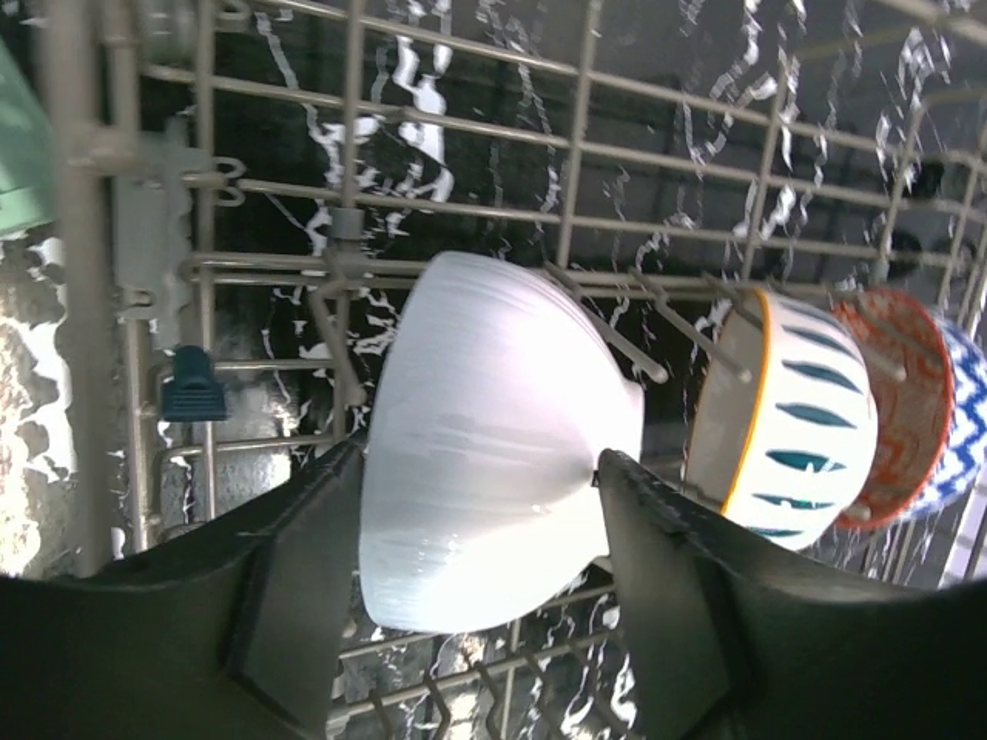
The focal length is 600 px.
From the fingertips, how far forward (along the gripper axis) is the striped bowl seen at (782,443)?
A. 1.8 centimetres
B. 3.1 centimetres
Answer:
B.
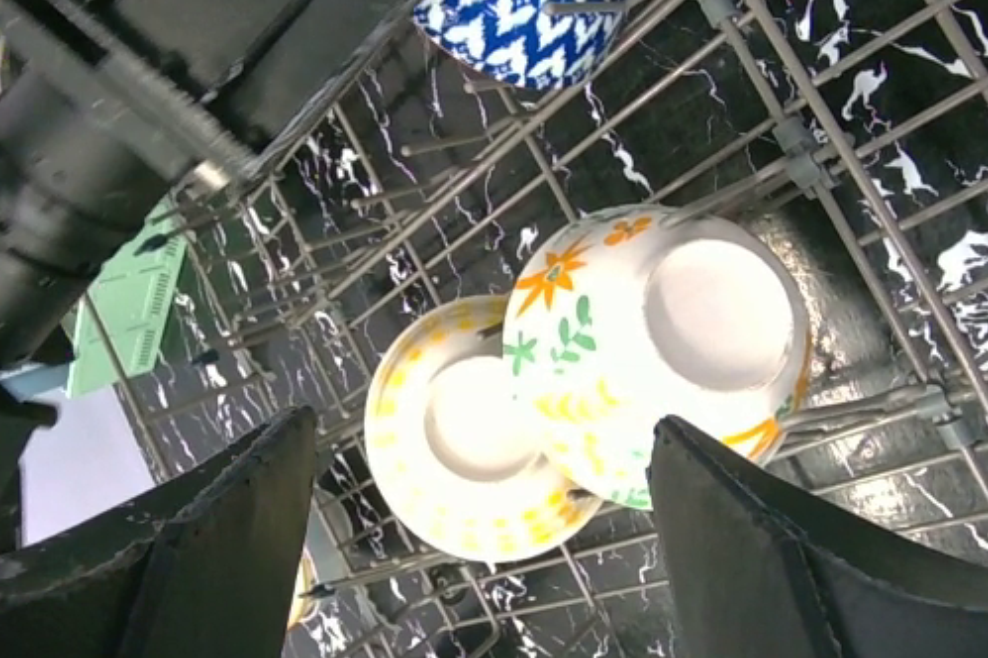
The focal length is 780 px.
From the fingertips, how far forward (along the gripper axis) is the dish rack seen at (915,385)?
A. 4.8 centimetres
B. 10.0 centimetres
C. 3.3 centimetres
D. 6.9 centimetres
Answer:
B.
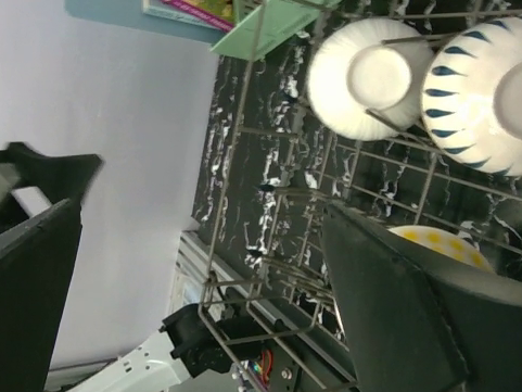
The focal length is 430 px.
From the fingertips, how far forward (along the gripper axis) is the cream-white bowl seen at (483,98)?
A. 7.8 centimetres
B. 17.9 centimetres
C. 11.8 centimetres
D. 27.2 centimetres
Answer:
C.
